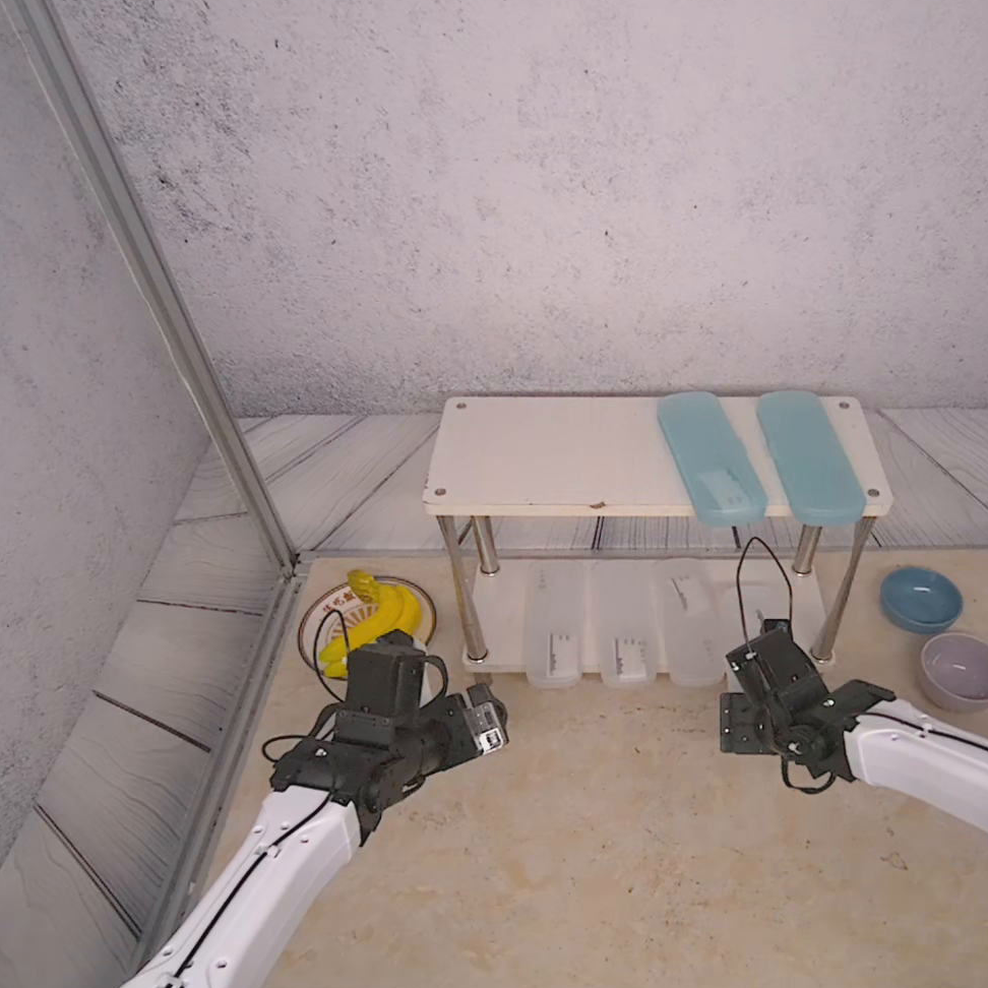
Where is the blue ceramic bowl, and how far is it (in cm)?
(919, 599), 114.8 cm
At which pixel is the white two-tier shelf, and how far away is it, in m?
(578, 550), 1.272 m
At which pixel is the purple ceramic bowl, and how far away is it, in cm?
(963, 673), 105.1 cm
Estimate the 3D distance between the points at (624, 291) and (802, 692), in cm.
55.5
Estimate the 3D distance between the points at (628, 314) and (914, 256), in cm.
34.9
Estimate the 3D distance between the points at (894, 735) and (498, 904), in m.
0.504
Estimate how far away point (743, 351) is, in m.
1.016
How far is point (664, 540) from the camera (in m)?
1.259
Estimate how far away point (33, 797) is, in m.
0.725
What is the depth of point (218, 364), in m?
1.017
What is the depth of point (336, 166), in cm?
84.1
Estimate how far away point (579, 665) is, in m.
1.006
